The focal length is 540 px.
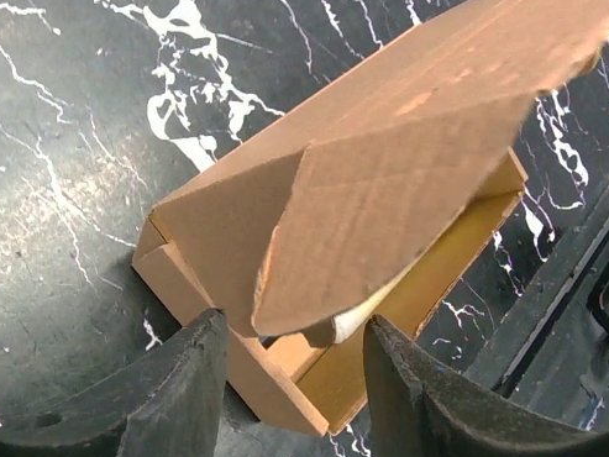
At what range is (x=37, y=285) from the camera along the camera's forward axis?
200mm

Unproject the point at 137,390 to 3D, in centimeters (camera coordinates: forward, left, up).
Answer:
(8.6, 2.7, -2.7)

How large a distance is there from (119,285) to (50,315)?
0.03 meters

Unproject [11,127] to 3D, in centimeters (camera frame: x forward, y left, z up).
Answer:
(20.8, 11.4, 3.9)

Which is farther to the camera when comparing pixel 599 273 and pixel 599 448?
pixel 599 273

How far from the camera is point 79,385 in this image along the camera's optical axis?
20.0 centimetres

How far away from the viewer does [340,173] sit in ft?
0.30

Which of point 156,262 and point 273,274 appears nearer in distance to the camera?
point 273,274

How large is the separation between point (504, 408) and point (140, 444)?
0.05 meters

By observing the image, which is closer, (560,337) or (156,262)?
(156,262)

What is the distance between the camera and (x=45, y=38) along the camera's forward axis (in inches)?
8.76

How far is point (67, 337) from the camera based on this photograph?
0.20 metres

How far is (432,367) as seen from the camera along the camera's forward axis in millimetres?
102

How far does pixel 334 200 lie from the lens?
0.09 meters

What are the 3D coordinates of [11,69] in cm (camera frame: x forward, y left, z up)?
(21.3, 11.6, 6.3)

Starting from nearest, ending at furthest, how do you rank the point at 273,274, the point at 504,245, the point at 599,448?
the point at 599,448 → the point at 273,274 → the point at 504,245

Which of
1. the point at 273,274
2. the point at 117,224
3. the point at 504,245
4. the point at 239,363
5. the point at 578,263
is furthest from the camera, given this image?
the point at 578,263

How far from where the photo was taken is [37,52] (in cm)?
22.0

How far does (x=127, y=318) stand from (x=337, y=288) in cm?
15.4

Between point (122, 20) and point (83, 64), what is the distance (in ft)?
0.10

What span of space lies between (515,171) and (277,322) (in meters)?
0.21

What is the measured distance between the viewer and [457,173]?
0.07m

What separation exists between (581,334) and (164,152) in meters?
0.31
